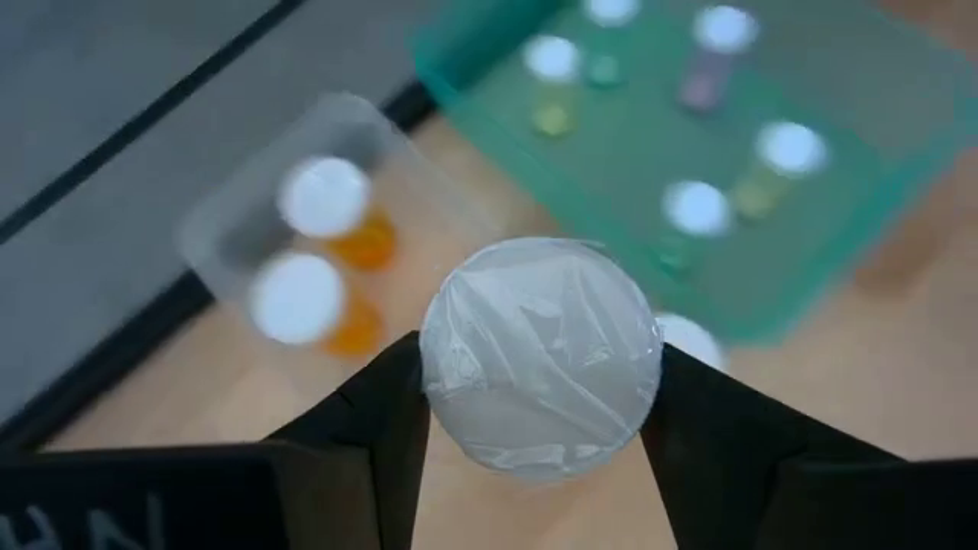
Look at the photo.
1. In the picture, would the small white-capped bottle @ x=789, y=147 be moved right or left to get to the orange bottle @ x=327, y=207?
left
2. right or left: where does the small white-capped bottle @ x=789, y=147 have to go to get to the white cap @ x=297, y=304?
left
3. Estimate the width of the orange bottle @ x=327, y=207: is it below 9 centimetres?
Yes.
